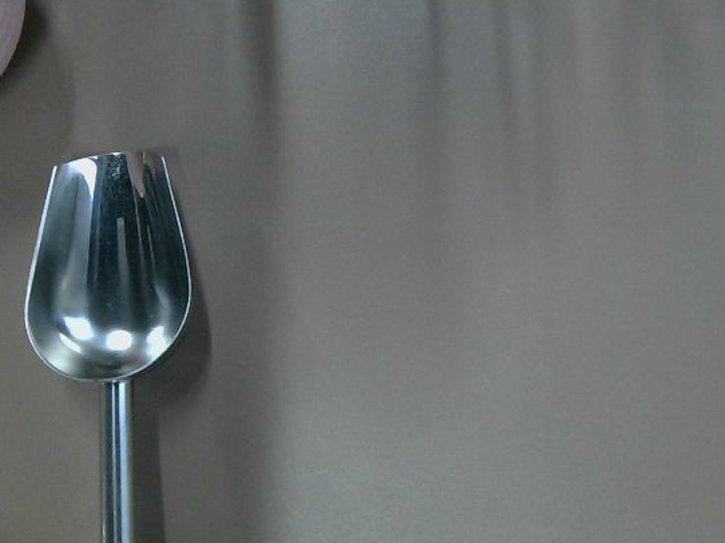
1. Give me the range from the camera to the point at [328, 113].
402 millimetres.
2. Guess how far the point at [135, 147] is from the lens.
Estimated at 404 millimetres.
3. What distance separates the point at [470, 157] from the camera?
Maybe 399 millimetres.
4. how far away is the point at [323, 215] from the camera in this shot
That's 400 millimetres.
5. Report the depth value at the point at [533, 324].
Roughly 394 millimetres from the viewpoint.
